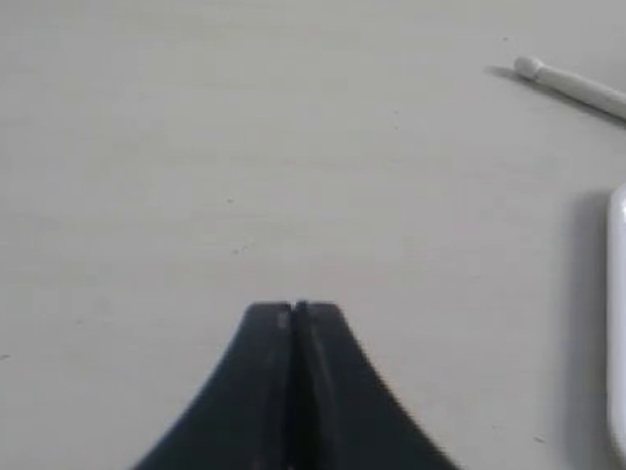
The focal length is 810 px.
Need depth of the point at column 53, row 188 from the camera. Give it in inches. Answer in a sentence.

The estimated depth of the point at column 53, row 188 from the camera is 15.5 inches.

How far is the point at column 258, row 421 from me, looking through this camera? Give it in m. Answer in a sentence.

The z-distance from the camera to the point at column 258, row 421 is 0.085 meters.

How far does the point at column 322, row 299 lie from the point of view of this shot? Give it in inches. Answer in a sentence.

In camera coordinates, the point at column 322, row 299 has a depth of 13.9 inches.

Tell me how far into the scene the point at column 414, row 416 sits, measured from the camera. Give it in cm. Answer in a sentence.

Relative to the camera, the point at column 414, row 416 sits at a depth of 31.3 centimeters.

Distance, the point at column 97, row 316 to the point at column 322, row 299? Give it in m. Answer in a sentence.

Taking depth into account, the point at column 97, row 316 and the point at column 322, row 299 are 0.094 meters apart.

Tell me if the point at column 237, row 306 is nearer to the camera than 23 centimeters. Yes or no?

No

